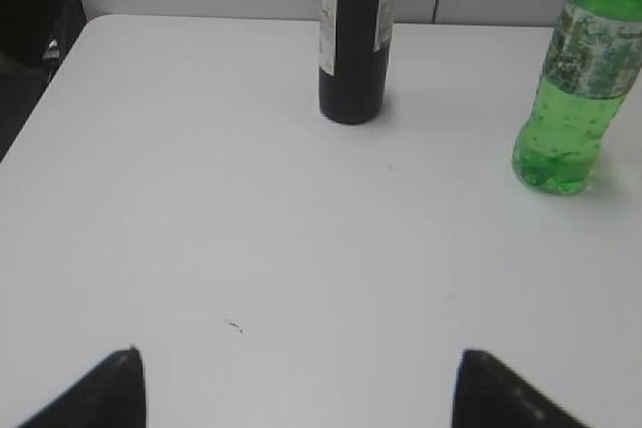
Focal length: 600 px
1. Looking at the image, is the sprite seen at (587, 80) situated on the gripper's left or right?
For the sprite seen at (587, 80), it's right.
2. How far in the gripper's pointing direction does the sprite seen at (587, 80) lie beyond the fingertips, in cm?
I'd say 29.8 centimetres.
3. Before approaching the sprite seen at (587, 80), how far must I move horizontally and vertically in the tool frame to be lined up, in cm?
It's 18.8 centimetres to the right and 2.9 centimetres up in the gripper's frame.
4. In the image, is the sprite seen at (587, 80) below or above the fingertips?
In the image, the sprite seen at (587, 80) is above the fingertips.
